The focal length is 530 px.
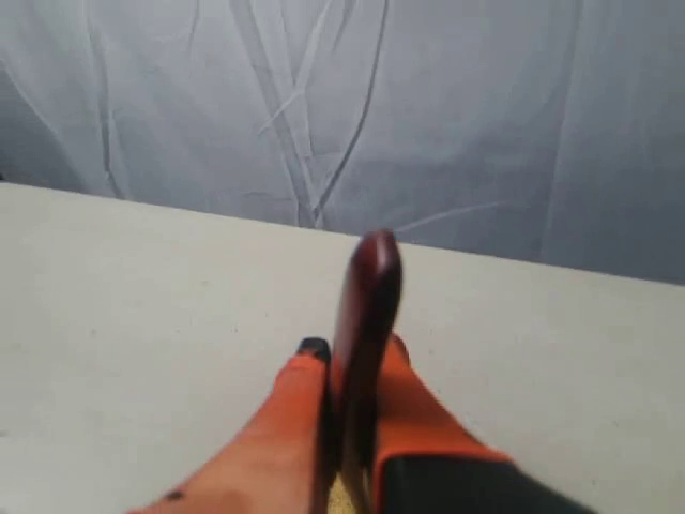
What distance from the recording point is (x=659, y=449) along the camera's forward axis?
27.5 cm

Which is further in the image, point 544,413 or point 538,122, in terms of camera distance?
point 538,122

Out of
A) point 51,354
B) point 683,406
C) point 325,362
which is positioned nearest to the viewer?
point 325,362

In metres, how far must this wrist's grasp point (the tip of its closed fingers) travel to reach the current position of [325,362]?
0.020

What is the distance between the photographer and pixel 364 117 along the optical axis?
1.684 feet

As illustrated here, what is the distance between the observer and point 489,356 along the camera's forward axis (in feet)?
1.087

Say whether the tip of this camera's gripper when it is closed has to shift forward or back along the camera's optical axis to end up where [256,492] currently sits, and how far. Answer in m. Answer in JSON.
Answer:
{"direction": "back", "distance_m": 0.056}

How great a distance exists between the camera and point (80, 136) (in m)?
0.658

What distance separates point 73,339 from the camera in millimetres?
364

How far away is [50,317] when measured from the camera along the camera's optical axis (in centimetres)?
38.4

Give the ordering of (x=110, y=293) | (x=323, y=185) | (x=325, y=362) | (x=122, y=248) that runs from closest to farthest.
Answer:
(x=325, y=362) < (x=110, y=293) < (x=122, y=248) < (x=323, y=185)

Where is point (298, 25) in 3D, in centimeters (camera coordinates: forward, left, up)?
(48.4, 3.9, 19.2)

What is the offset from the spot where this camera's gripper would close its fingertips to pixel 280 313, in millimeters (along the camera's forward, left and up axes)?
(252, 44, -21)

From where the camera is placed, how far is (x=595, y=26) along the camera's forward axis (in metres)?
0.398

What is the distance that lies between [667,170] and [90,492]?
470 mm

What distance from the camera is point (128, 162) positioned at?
2.159ft

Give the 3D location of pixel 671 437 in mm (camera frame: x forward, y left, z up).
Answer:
(280, -174, -106)

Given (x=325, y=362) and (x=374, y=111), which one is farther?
(x=374, y=111)

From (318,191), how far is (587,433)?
1.225ft

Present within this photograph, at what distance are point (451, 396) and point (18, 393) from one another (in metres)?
0.265

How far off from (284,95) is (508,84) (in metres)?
0.217

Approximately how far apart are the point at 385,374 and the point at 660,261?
48.5cm

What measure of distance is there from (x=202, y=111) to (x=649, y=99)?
1.392 ft

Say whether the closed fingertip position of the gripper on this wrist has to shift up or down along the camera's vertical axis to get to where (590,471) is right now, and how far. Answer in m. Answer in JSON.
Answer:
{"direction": "down", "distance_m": 0.085}

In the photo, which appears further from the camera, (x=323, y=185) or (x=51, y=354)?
(x=323, y=185)

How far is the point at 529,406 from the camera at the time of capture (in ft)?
0.986

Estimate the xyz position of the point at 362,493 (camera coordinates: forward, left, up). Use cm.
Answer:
(9.1, -0.4, -4.4)
